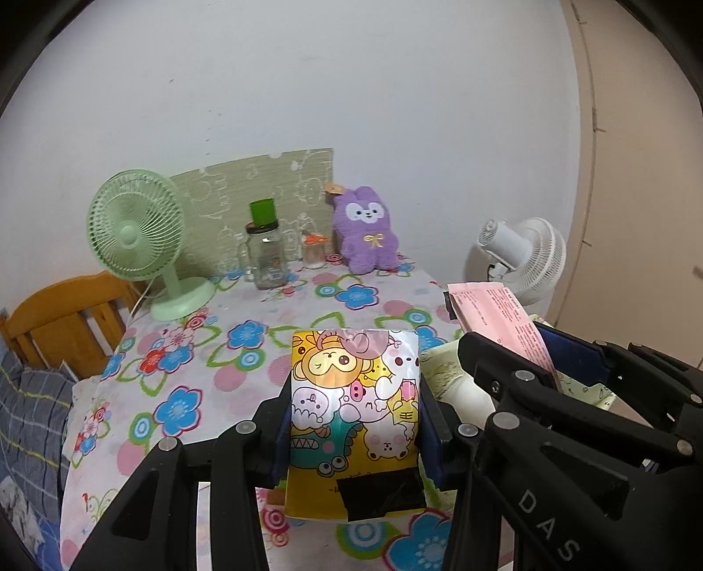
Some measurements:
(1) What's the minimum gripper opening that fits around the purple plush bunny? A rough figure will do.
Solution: 12 cm.
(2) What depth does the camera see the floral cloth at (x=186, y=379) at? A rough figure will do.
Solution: 35 cm.
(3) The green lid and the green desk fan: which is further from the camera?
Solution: The green lid.
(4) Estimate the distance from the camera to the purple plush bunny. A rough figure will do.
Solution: 60 cm.
